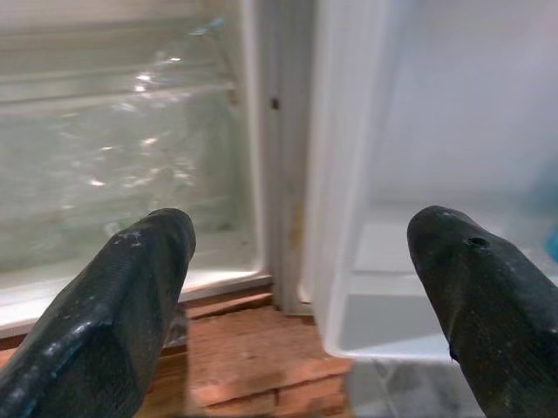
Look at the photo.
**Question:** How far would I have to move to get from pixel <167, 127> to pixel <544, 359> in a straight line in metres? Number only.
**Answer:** 0.399

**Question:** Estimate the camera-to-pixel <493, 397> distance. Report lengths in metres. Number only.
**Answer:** 0.069

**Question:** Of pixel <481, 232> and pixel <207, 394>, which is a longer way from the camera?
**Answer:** pixel <207, 394>

